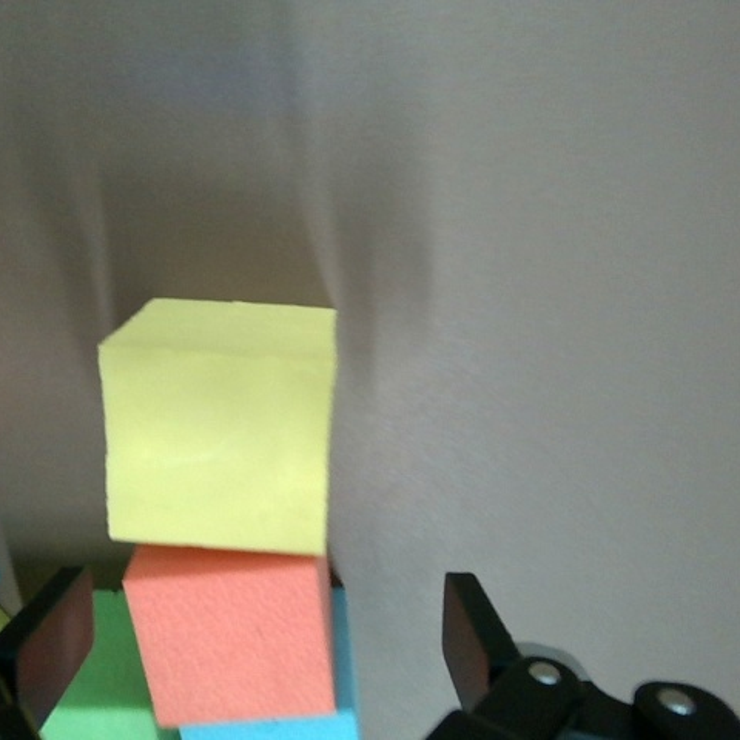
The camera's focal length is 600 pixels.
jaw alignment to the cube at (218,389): left 1.3 centimetres, up 5.9 centimetres
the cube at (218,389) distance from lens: 15.5 centimetres
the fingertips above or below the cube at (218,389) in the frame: below
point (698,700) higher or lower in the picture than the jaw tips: lower
